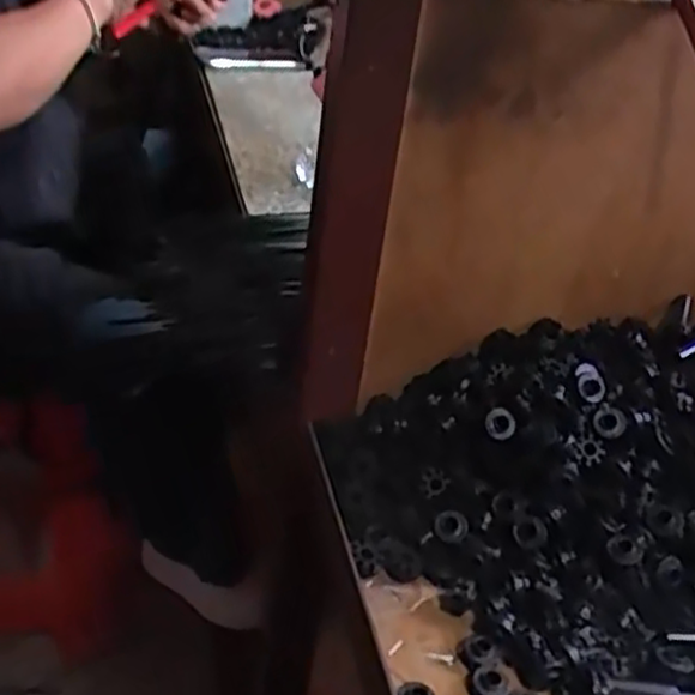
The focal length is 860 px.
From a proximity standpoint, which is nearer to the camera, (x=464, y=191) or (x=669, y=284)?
(x=464, y=191)

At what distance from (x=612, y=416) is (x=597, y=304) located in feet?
0.32

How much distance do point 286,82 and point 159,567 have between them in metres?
0.72

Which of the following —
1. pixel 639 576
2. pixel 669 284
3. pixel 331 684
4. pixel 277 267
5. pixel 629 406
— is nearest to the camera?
pixel 639 576

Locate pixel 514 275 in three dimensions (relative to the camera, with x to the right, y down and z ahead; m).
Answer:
(0.109, -0.047, 0.559)

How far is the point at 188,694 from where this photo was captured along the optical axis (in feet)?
3.82

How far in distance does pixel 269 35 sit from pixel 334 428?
1.21 meters

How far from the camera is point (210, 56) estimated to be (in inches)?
57.36

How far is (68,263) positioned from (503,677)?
82.2 cm

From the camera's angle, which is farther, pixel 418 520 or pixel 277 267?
pixel 277 267

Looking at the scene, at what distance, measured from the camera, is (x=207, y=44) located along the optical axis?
56.62 inches

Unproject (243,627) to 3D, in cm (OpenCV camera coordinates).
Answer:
(-13.8, 37.1, 116.3)

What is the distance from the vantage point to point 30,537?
4.071ft

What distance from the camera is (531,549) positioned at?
486 millimetres

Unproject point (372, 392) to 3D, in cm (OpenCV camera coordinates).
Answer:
(1.7, 3.0, 57.9)

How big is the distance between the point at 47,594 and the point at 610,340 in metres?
0.99

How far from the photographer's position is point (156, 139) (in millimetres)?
1504

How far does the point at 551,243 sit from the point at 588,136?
0.07 meters

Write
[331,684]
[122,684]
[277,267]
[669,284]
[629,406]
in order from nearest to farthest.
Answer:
[629,406]
[669,284]
[277,267]
[331,684]
[122,684]

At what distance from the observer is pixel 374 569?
1.601 feet

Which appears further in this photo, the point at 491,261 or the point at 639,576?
the point at 491,261

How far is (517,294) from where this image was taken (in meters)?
0.57

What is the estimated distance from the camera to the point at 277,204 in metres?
0.88
